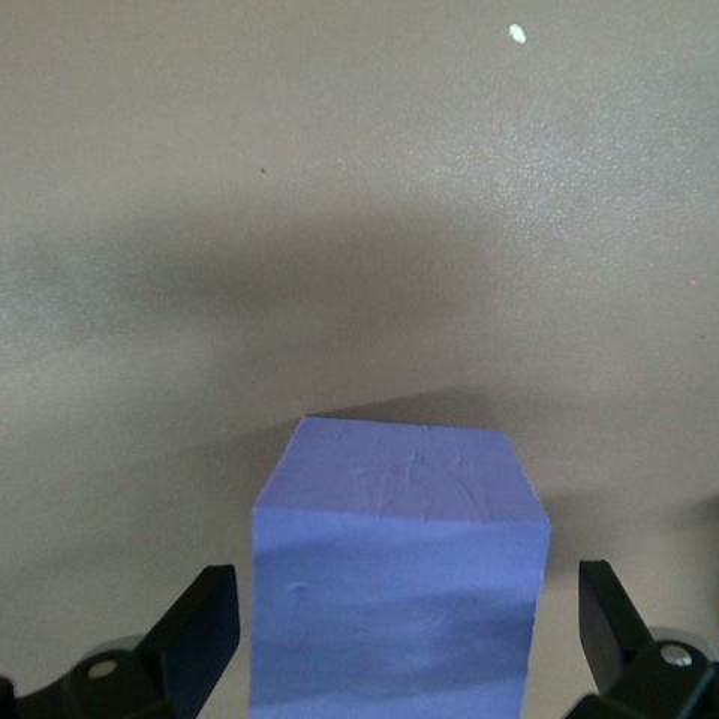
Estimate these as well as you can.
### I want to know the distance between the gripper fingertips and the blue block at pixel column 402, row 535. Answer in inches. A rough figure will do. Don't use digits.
Two inches.

